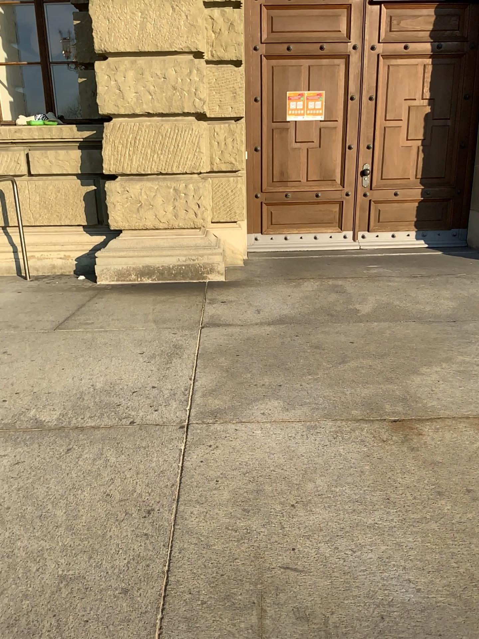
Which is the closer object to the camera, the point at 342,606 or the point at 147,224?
the point at 342,606

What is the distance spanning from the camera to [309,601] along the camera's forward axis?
145 cm

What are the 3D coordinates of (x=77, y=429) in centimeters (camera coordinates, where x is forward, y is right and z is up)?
(239, -73, -53)

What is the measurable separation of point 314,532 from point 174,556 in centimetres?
45

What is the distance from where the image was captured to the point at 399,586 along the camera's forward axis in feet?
4.91

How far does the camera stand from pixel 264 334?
3.55m

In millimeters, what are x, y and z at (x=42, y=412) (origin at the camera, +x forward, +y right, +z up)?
(2559, -946, -479)

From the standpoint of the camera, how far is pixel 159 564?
62.6 inches

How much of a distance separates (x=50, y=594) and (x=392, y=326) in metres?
2.77

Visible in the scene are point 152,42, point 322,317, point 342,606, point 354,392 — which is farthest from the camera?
point 152,42

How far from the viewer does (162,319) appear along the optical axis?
12.7ft

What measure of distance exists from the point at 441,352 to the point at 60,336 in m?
2.45

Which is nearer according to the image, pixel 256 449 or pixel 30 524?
pixel 30 524

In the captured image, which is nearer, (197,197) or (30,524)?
(30,524)

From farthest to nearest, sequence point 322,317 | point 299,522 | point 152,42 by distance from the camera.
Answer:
point 152,42, point 322,317, point 299,522

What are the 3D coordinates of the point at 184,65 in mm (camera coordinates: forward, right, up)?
(4688, -476, 2188)

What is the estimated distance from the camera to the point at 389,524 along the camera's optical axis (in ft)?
5.71

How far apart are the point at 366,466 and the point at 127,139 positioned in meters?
3.82

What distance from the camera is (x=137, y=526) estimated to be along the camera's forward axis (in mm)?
1752

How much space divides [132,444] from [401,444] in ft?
3.72

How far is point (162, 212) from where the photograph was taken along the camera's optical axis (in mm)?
4965

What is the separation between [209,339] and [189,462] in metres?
1.42

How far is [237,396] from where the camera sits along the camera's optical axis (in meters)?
2.66
